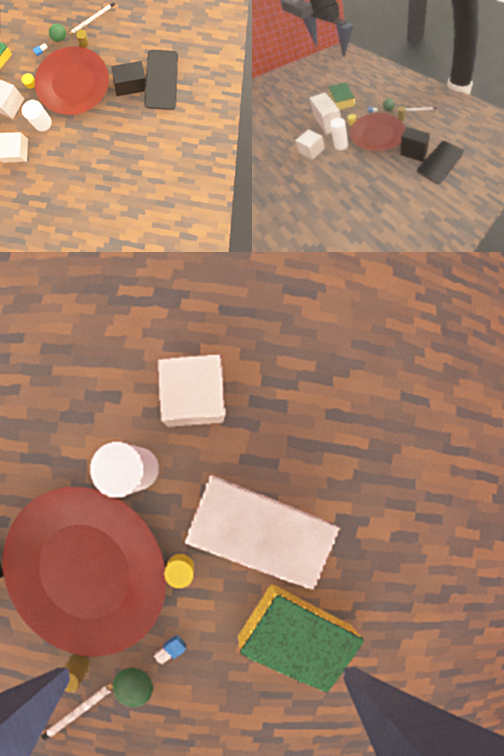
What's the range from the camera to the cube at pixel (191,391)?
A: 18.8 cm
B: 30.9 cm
B

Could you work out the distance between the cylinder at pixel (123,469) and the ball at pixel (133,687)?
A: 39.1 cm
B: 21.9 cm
B

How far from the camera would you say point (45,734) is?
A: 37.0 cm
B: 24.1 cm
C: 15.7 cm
A

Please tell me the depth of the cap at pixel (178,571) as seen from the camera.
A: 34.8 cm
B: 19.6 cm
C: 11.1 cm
A

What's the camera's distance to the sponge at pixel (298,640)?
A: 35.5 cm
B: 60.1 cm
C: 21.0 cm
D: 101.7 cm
A

